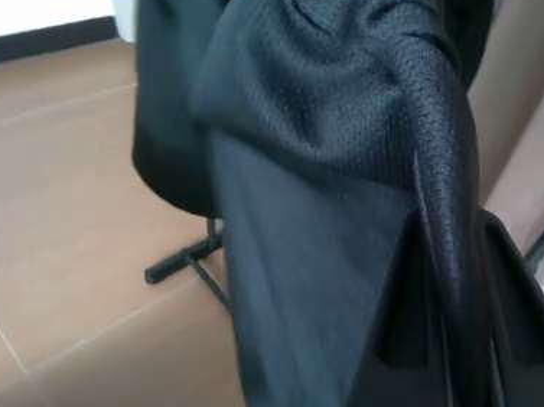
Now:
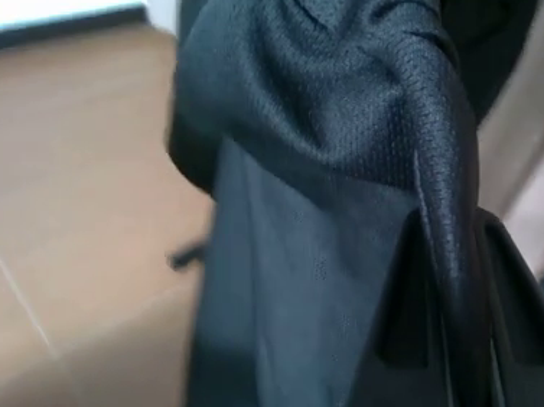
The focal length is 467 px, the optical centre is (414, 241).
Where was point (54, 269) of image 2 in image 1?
[26, 287]
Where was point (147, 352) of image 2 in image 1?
[125, 368]
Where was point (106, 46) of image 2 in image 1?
[75, 62]
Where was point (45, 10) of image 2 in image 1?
[10, 27]
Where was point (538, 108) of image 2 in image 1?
[502, 110]
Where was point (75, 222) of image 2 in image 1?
[47, 240]
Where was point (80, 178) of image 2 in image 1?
[51, 195]
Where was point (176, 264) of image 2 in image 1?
[154, 279]
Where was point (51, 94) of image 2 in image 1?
[19, 111]
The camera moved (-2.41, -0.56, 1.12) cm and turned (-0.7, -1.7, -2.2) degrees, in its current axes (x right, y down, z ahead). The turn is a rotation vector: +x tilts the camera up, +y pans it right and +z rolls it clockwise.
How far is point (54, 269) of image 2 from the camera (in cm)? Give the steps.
Match in image 1: (26, 287)
Lens distortion: too large to triangulate
Depth ≈ 109.0 cm
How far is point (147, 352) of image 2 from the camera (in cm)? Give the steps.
Match in image 1: (125, 368)
Lens distortion: small
Without the rotation = (125, 368) rotated by (0.7, 1.7, 2.2) degrees = (140, 349)
Disparity in x = 140 − 147 = -7 px, too small to triangulate
Depth ≈ 105.6 cm
